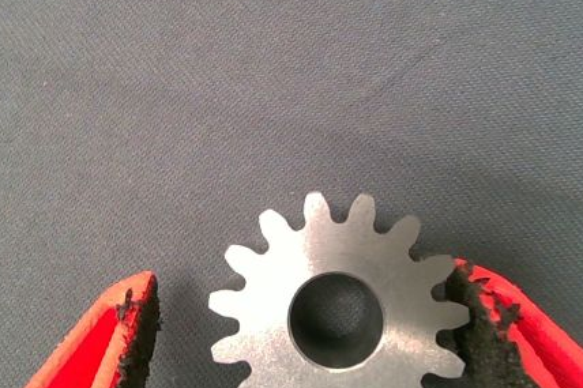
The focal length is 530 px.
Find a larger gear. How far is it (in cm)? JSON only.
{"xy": [339, 384], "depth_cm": 8.3}
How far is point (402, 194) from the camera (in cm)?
10.9
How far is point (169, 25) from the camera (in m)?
0.121
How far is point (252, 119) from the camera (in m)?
0.115
